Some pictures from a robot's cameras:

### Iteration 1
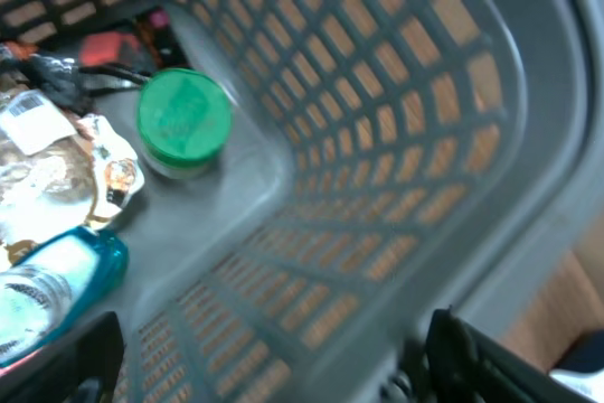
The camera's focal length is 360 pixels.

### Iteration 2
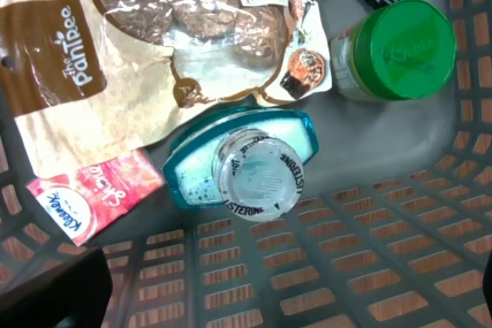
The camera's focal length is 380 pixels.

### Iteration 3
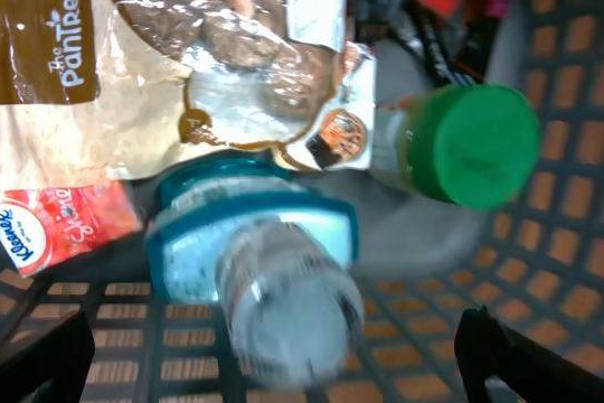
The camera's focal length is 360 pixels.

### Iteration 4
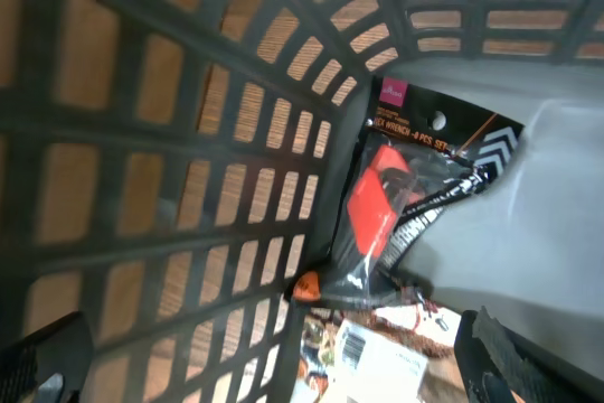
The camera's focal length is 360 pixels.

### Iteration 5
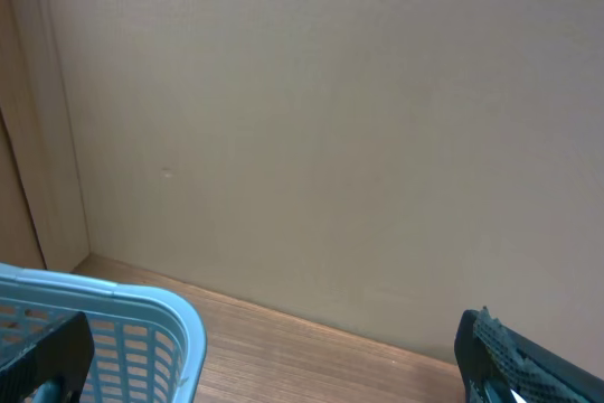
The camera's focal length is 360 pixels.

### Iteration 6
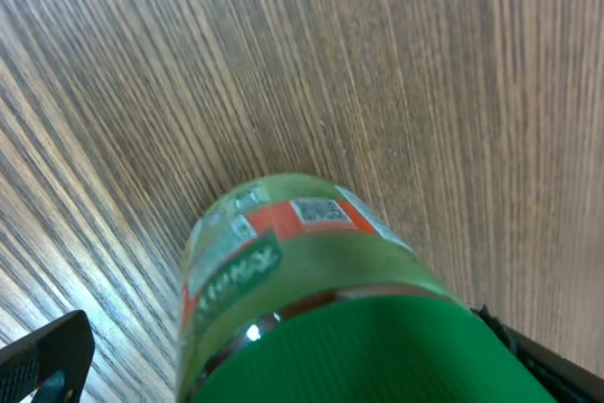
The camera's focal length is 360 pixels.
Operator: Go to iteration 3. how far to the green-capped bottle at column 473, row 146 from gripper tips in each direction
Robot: Right 103 millimetres, then up 16 millimetres, then forward 109 millimetres
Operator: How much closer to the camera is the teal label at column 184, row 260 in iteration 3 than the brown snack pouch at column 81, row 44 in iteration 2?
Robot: 126 millimetres
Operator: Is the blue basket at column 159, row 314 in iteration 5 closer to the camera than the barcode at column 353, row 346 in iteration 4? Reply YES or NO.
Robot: NO
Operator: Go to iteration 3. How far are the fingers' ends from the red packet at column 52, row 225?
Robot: 159 millimetres
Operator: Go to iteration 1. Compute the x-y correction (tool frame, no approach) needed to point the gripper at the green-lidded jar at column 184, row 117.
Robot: Left 63 millimetres, then up 14 millimetres
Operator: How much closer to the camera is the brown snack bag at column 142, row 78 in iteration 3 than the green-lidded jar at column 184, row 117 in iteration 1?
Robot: 61 millimetres
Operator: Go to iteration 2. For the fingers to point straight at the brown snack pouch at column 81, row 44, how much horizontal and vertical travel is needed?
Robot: Left 139 millimetres, then up 21 millimetres
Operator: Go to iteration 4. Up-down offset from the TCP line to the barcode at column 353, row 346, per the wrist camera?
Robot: Down 94 millimetres
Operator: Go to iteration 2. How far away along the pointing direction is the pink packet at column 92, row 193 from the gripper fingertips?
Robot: 136 millimetres
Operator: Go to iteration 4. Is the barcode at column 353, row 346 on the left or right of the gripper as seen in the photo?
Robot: Right
